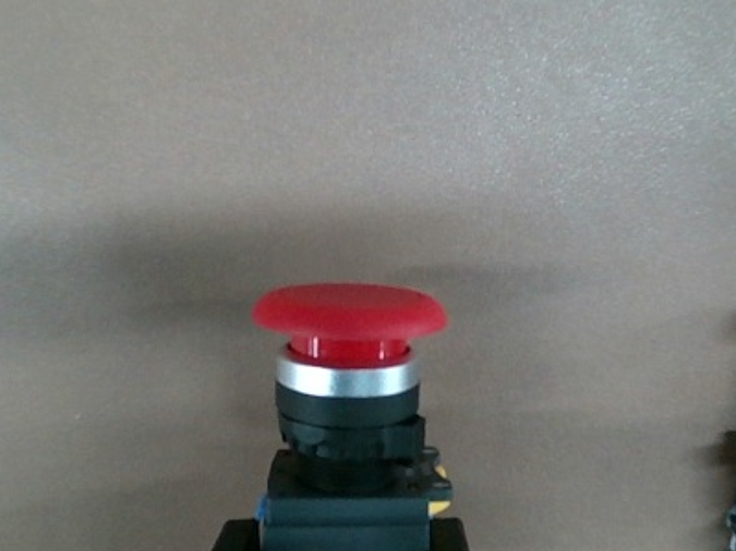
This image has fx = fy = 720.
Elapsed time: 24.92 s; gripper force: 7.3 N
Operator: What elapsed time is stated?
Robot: 24.92 s
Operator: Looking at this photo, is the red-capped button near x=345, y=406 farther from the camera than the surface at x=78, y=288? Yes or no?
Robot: no
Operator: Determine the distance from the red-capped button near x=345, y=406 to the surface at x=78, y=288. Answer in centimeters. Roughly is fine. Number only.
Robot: 9
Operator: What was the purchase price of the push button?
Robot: The purchase price of the push button cannot be determined from the photo.
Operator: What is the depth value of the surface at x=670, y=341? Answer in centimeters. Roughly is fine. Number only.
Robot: 18
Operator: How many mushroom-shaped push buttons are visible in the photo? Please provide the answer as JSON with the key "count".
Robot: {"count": 1}
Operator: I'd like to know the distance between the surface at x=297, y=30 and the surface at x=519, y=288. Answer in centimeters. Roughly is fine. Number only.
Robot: 8
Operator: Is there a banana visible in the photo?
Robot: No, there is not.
